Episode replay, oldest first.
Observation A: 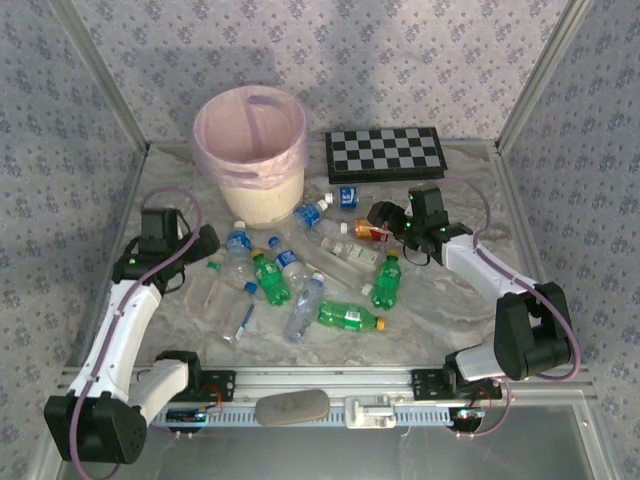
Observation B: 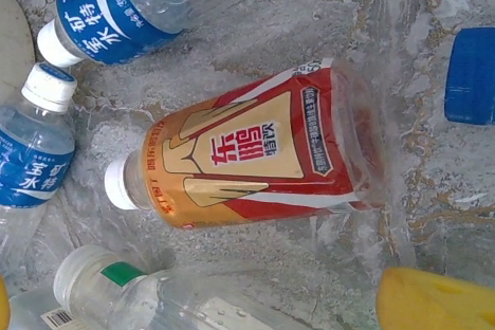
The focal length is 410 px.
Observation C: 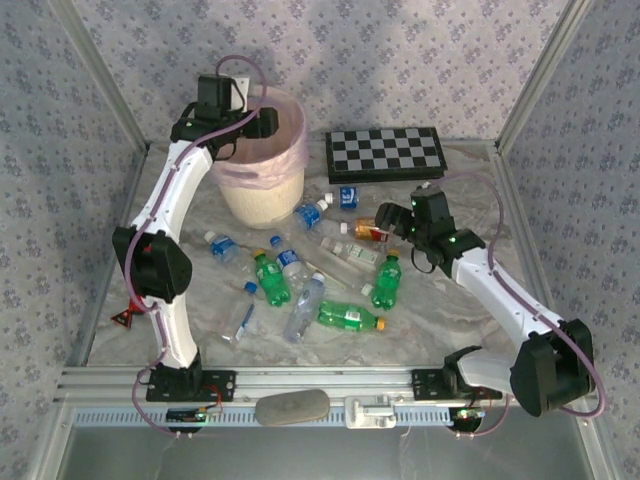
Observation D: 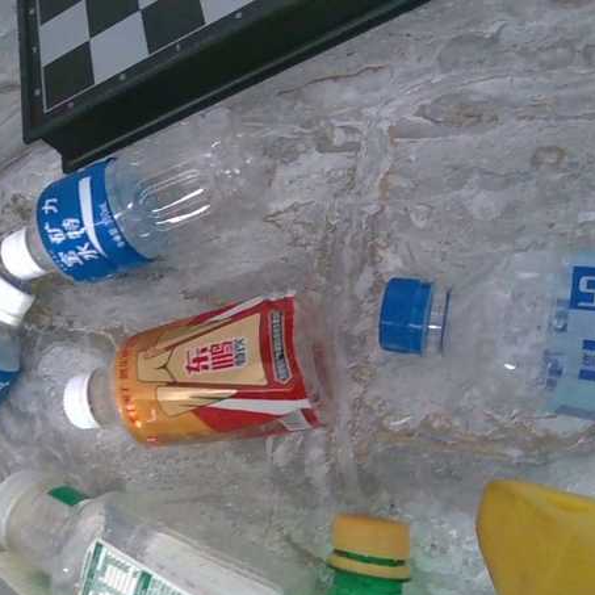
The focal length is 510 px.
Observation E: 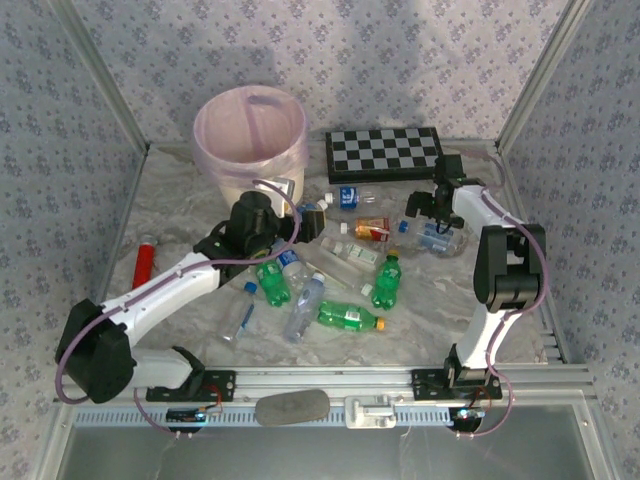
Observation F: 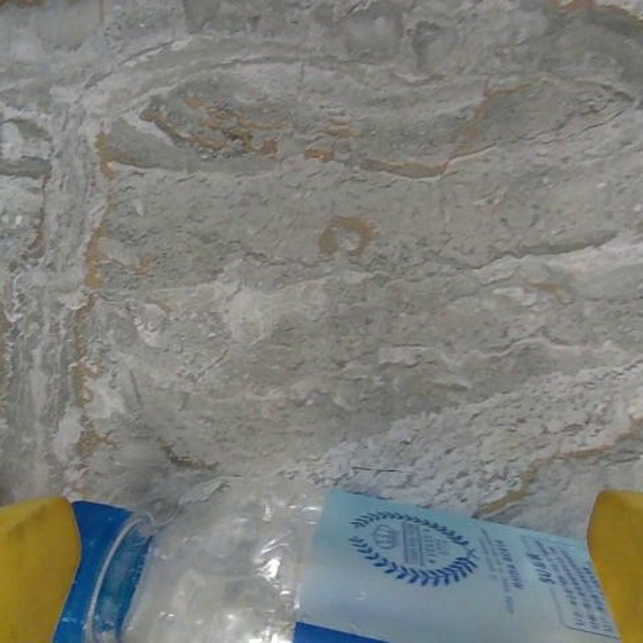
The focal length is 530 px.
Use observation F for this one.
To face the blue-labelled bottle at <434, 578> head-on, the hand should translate 2 cm to the right and 2 cm down.
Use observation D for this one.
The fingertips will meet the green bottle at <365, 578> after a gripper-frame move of 5 cm to the right, 10 cm down and 6 cm forward.
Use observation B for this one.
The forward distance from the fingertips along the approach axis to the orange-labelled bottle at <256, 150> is 7 cm.
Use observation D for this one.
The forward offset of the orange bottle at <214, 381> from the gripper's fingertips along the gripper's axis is 11 cm.
